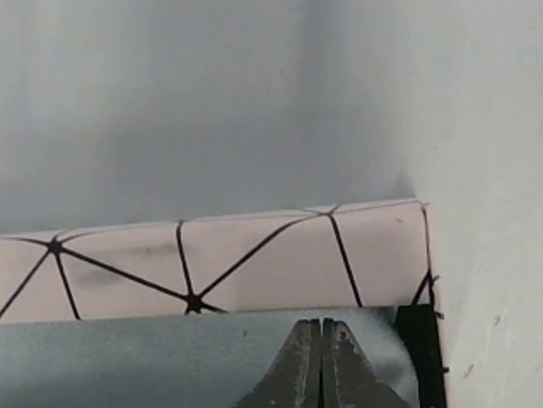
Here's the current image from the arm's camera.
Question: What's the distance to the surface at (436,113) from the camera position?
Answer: 16.4 cm.

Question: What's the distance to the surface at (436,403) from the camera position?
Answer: 14.2 cm.

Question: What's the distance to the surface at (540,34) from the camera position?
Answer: 15.9 cm.

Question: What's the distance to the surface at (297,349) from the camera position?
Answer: 12.3 cm.

